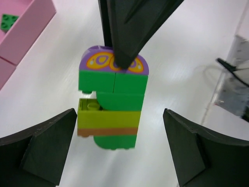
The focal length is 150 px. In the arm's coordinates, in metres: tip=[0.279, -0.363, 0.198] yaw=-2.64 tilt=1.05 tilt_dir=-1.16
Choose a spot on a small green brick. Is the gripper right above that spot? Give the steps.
Small green brick: at (8, 21)
Spot straight below the gripper: (119, 112)
Offset right in the picture ≈ -0.202 m
Offset up in the picture ≈ 0.184 m
Picture right, in the arm's axes = (cos(yaw), sin(yaw)) = (cos(-2.64), sin(-2.64)) = (-0.877, -0.481)
Picture up, in the arm's axes = (-sin(yaw), cos(yaw)) = (0.481, -0.877)
Move = offset right · picture right + offset up · picture up = -0.202 · (-0.877, -0.481) + 0.184 · (0.481, -0.877) = (0.266, -0.064) m
New position = tip + move = (0.279, -0.363) + (0.266, -0.064) = (0.545, -0.427) m
Length of the move = √(0.266² + (-0.064)²) = 0.274 m
Lined up (within 0.02 m)? 0.274 ≥ 0.02, so no
